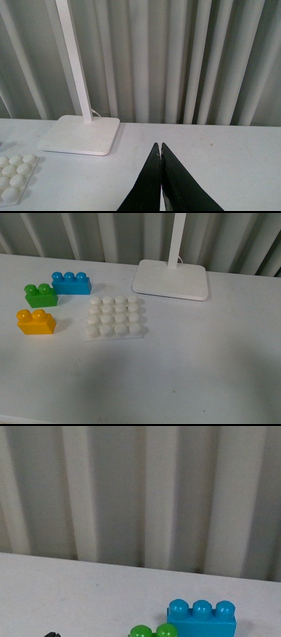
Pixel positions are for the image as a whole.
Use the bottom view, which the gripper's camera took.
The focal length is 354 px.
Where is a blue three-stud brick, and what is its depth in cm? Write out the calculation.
Location: (202, 621)
Opposite edges: (166, 621), (236, 622)
Apparent span = sqrt((236 - 166)^2 + (622 - 621)^2) = 70 px
Actual span ≈ 9.7 cm
Distance = focal length * actual span / apparent span = 354 * 9.7 / 70 = 49.1 cm
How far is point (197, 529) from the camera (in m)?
0.698
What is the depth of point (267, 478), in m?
0.616
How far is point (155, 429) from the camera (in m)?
0.580
